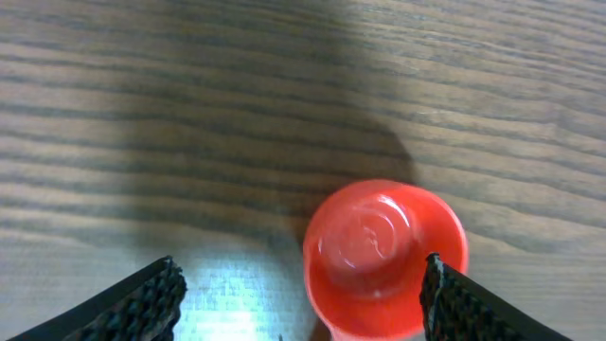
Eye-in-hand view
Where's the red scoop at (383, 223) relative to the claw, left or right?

right

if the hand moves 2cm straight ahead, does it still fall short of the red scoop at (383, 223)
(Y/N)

Y

